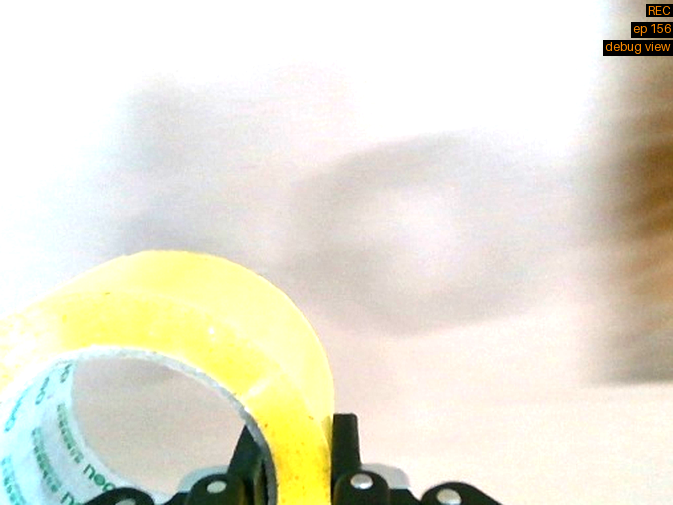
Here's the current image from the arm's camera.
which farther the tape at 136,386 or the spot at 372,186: tape at 136,386
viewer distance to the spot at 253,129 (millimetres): 270
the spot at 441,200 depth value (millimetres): 278
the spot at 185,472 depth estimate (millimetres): 358
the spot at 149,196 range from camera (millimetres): 286
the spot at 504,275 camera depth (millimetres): 291
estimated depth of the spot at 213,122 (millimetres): 270
